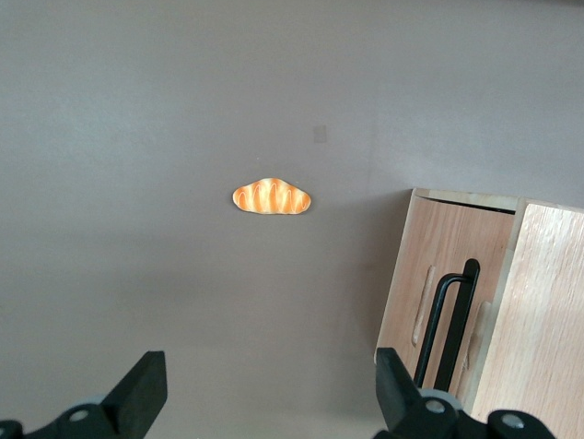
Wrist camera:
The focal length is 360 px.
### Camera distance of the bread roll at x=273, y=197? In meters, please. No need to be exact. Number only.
0.61

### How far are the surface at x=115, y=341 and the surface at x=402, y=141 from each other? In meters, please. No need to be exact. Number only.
0.65

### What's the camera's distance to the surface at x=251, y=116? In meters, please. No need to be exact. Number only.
0.63

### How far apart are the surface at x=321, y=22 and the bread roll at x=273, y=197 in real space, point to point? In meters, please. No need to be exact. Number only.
0.31

